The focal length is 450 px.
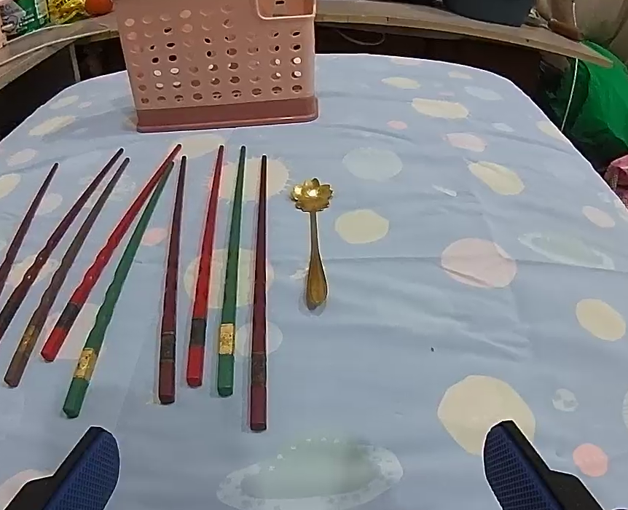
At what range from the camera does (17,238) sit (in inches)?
11.72

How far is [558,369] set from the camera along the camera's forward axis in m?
0.21

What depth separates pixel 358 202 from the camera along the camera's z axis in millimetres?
316

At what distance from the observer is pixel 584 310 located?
238 mm

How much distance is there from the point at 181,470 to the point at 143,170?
0.889 feet

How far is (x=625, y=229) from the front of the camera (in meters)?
0.30

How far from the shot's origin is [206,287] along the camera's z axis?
251 millimetres

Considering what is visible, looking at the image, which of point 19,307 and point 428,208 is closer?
point 19,307

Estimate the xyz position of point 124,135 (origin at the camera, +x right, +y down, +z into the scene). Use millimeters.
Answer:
(-193, -127, 425)

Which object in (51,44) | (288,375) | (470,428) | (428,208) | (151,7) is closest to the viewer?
(470,428)

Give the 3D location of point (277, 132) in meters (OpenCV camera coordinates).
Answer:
(-0.033, -0.113, 0.406)

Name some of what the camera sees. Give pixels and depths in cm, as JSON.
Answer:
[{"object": "blue patterned tablecloth", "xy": [447, 370], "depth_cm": 20.9}, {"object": "pink perforated utensil holder", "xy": [221, 49], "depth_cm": 37.5}, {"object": "small gold spoon", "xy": [316, 246], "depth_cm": 28.1}]

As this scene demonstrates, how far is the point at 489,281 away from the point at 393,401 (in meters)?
0.10

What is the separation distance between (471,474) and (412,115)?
1.181ft

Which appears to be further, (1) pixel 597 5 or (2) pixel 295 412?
(1) pixel 597 5

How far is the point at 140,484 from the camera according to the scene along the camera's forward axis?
16.4cm

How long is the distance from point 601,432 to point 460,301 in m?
0.11

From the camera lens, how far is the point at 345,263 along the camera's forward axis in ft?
0.88
